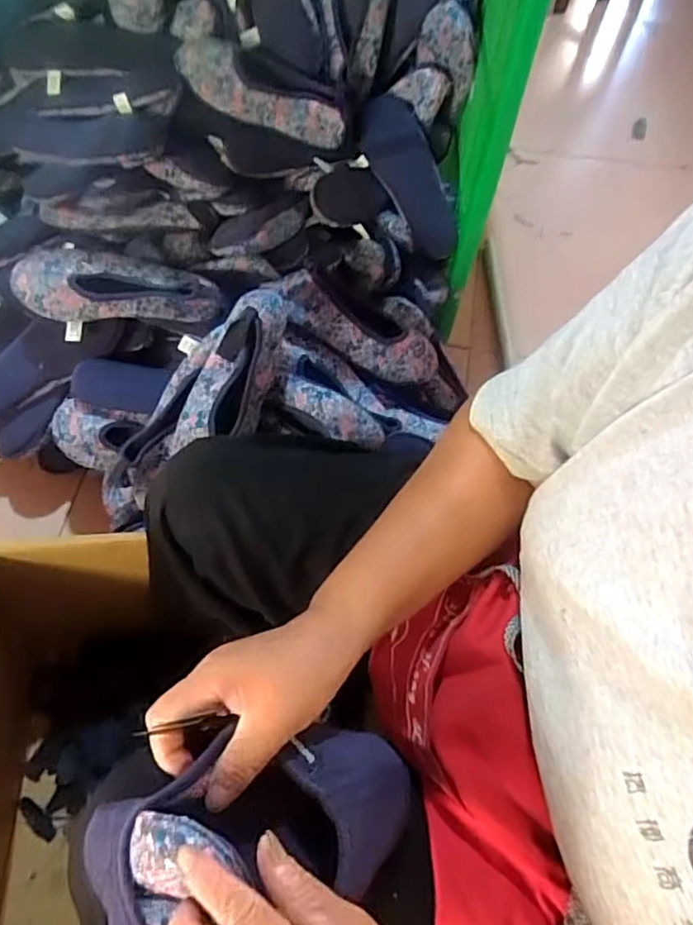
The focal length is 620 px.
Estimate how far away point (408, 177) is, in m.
0.945
